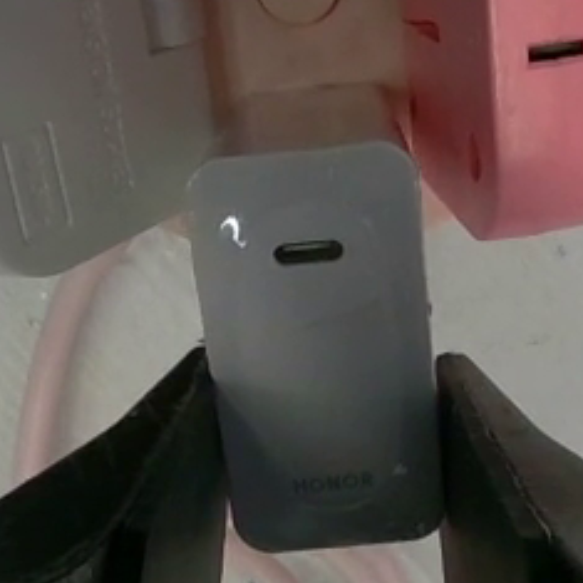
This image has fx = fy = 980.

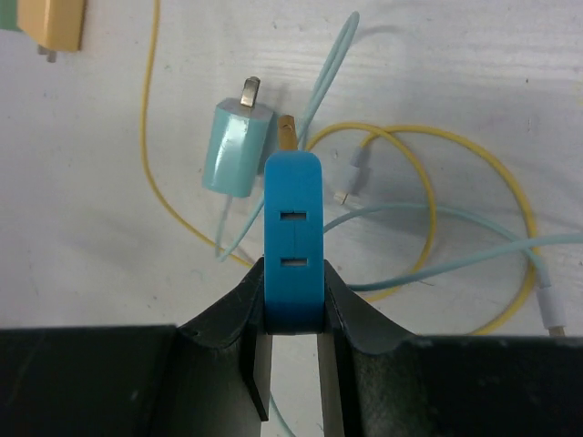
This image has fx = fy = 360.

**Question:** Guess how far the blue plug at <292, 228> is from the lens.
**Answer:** I'd estimate 3.8 in.

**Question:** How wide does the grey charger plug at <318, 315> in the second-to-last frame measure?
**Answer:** About 1.1 in across.

